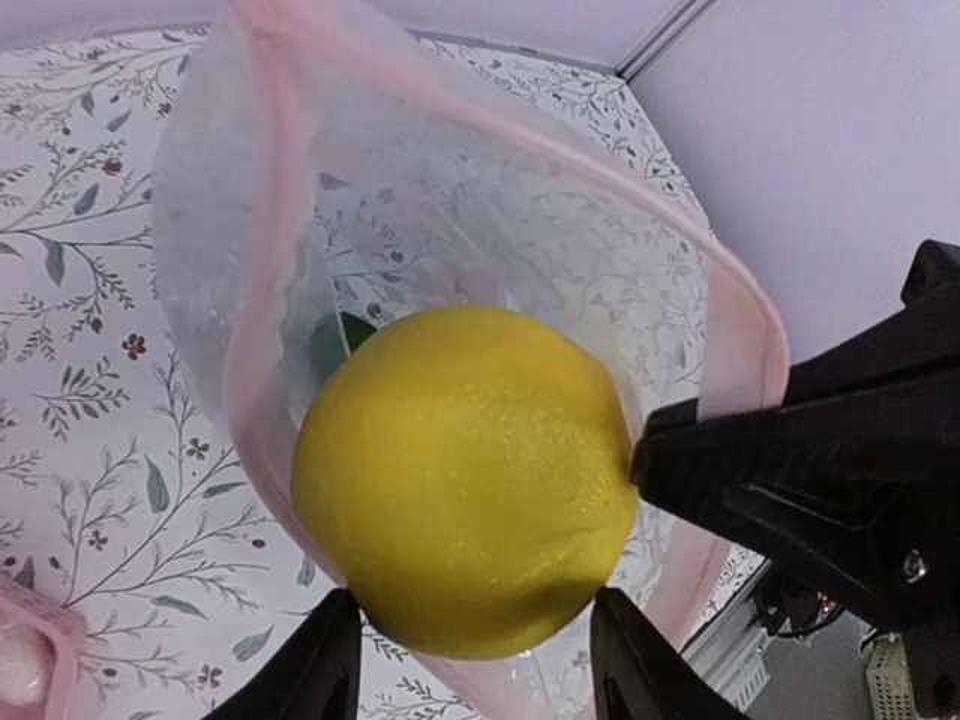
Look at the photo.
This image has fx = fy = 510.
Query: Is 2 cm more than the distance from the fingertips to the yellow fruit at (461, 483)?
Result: no
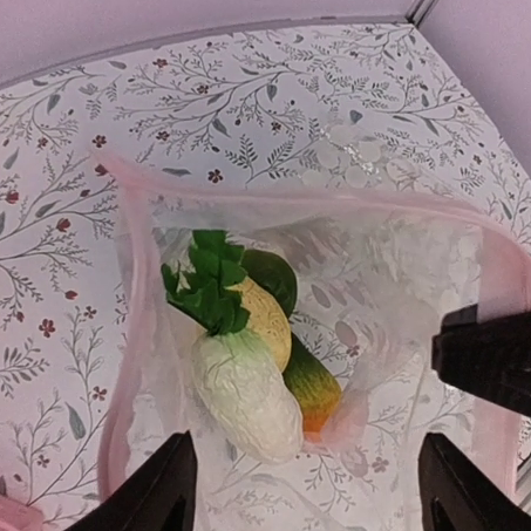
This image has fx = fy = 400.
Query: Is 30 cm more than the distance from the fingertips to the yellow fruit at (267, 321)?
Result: yes
